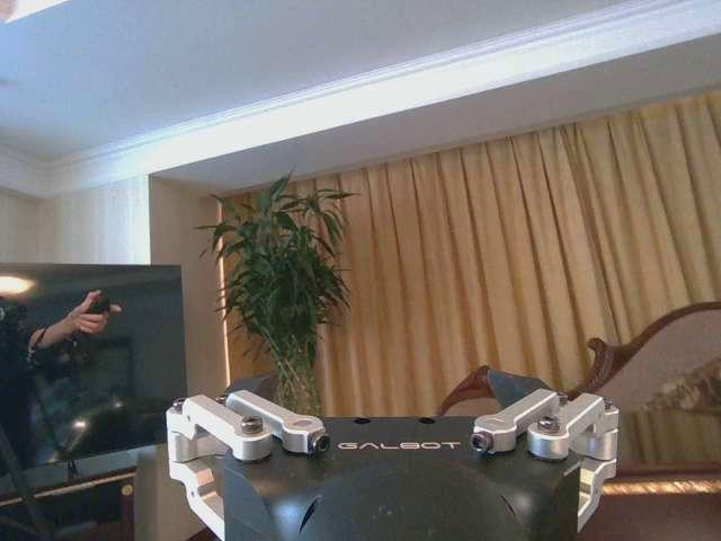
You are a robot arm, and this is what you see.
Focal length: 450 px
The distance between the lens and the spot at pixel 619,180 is 9.1 feet.
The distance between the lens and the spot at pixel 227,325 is 10.6 feet.
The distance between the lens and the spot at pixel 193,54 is 6.7 feet.
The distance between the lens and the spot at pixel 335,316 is 10.1 feet.
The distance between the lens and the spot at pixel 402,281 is 9.9 feet.
